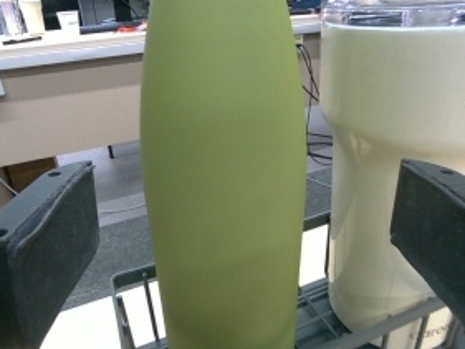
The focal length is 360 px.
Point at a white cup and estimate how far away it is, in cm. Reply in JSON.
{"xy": [68, 22], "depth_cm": 129.7}
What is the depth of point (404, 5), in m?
0.14
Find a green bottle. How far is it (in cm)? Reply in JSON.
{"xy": [222, 111], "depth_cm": 11.1}
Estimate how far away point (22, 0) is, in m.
1.47
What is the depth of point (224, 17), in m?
0.10
